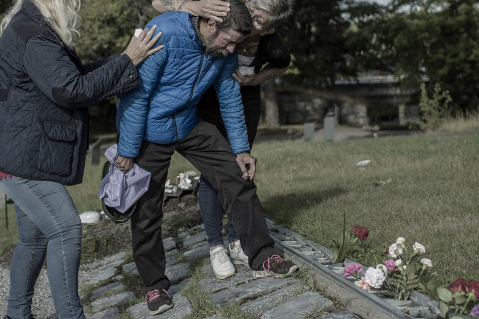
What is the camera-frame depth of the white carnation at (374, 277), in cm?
301.4
